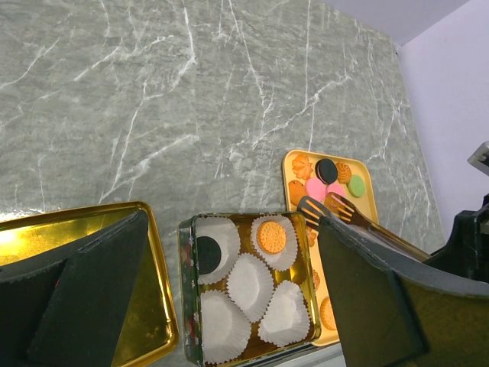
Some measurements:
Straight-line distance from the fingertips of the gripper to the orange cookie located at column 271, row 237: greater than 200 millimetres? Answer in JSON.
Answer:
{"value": true}
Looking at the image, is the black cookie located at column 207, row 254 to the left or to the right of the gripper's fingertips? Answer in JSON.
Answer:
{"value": "left"}
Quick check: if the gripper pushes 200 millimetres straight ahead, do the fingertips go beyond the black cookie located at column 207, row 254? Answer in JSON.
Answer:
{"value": true}
